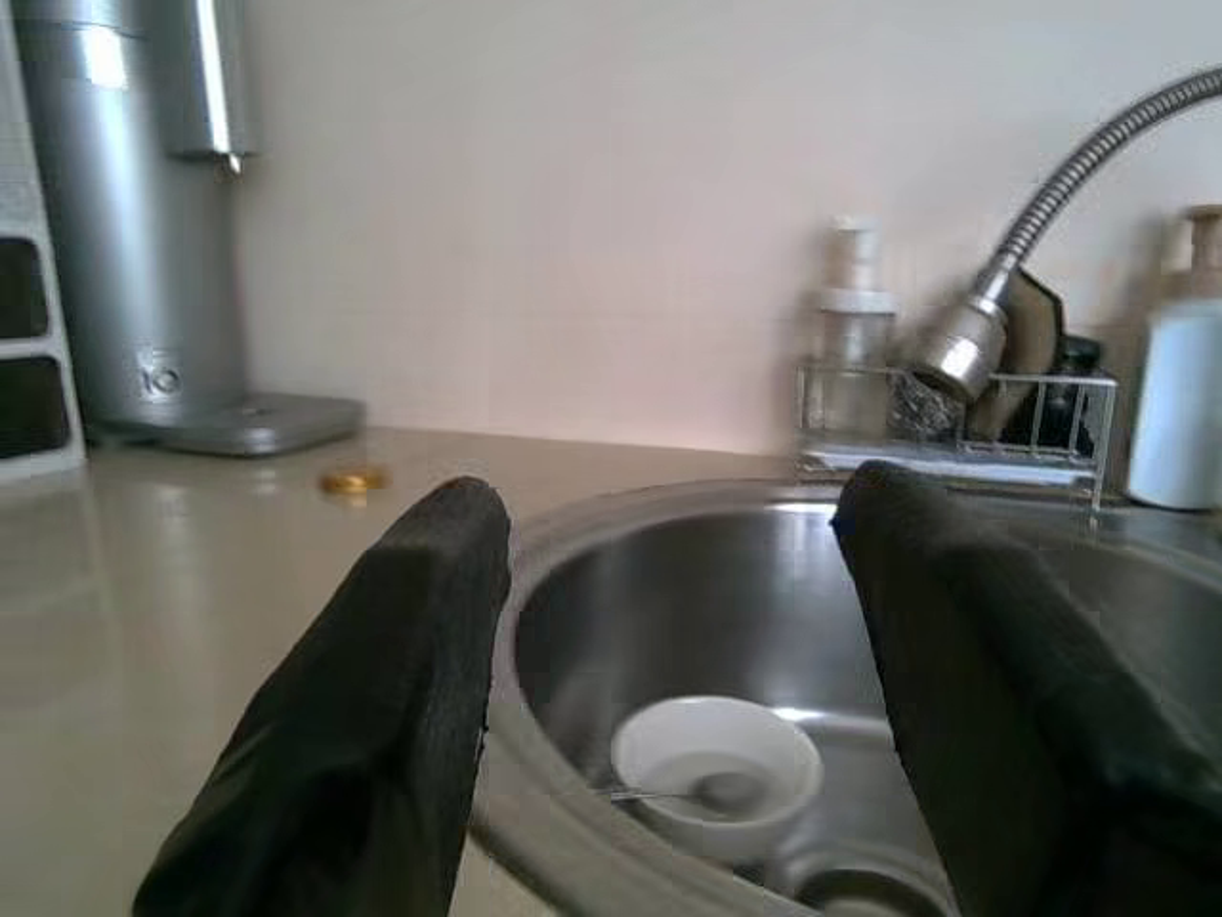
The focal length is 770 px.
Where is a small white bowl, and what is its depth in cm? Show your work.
Location: (715, 767)
Endpoints: (630, 718), (794, 821)
Apparent size = √((794 - 630)² + (821 - 718)²) = 194 px
Physical size ≈ 10.5 cm
Depth = focal length · physical size / apparent size = 770 · 10.5 / 194 = 41.7 cm
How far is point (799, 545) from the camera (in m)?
0.506
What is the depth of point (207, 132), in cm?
61.3
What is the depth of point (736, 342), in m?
0.610
